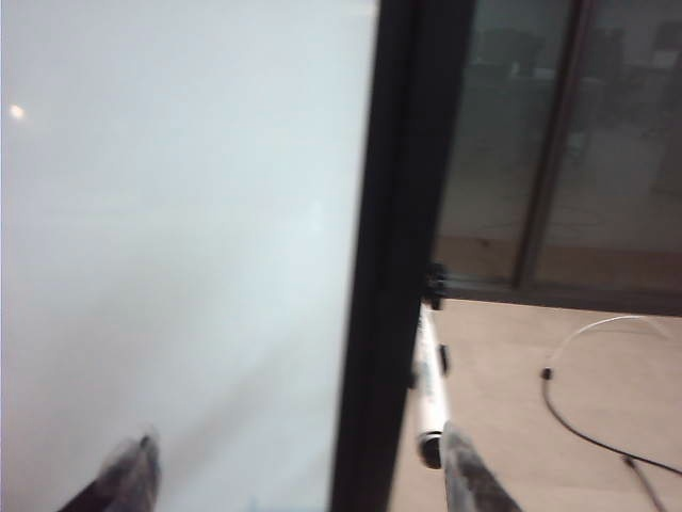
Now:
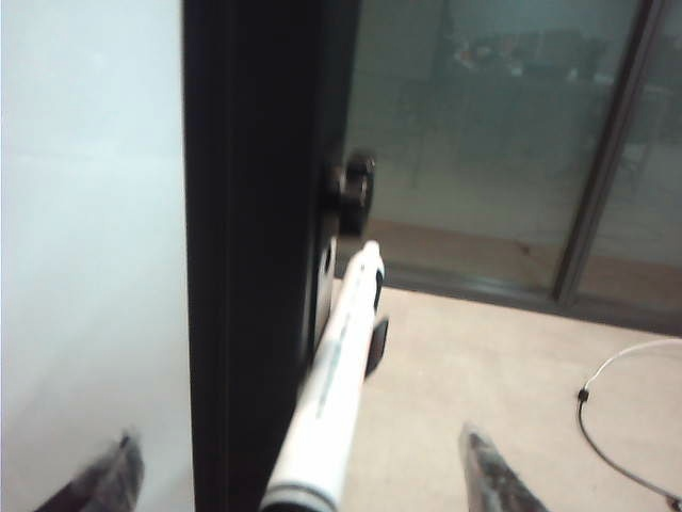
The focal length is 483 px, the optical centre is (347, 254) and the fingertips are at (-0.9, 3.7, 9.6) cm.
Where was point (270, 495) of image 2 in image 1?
[420, 438]
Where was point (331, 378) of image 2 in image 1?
[428, 382]
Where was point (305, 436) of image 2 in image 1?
[429, 411]
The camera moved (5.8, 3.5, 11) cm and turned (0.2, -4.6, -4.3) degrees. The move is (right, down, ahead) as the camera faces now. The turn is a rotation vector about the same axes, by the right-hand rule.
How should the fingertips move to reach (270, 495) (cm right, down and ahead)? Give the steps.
Same point in image 1: (420, 438)
Lens distortion: small
Corrected for the turn = (420, 438) rotated by (-0.2, 4.6, 4.3) degrees = (446, 449)
Parallax in x = 446 - 270 = 176 px
Pixels from centre = 446 - 347 = 99 px
Depth = (focal length · move right - pixels from centre · move ahead) / parallax = (483 · 5.8 - 99 · 11) / 176 = (2801.4 - 1089) / 176 = 1712.4 / 176 = 9.7 cm
Right of the camera = (x - centre x) · depth / focal length = (270 - 347) · 9.7 / 483 = -1.5 cm
Down from the camera = (y - centre y) · depth / focal length = (495 - 254) · 9.7 / 483 = 4.8 cm
From the fingertips = (right, down, depth) - fingertips = (-1.5, 4.8, 9.7) - (-0.9, 3.7, 9.6) = (-0.6, 1.1, 0.1) cm
Would closing now pinch that exact spot? maybe
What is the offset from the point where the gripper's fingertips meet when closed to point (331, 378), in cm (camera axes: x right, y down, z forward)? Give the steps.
Same point in image 1: (428, 382)
Lens distortion: small
Corrected for the turn = (428, 382) rotated by (-0.2, 4.6, 4.3) degrees = (458, 393)
Parallax in x = 458 - 331 = 127 px
Pixels from centre = 458 - 347 = 111 px
Depth = (focal length · move right - pixels from centre · move ahead) / parallax = (483 · 5.8 - 111 · 11) / 127 = (2801.4 - 1221) / 127 = 1580.4 / 127 = 12.4 cm
Right of the camera = (x - centre x) · depth / focal length = (331 - 347) · 12.4 / 483 = -0.4 cm
Down from the camera = (y - centre y) · depth / focal length = (378 - 254) · 12.4 / 483 = 3.2 cm
From the fingertips = (right, down, depth) - fingertips = (-0.4, 3.2, 12.4) - (-0.9, 3.7, 9.6) = (0.5, -0.5, 2.8) cm
Would closing now pinch that exact spot? no
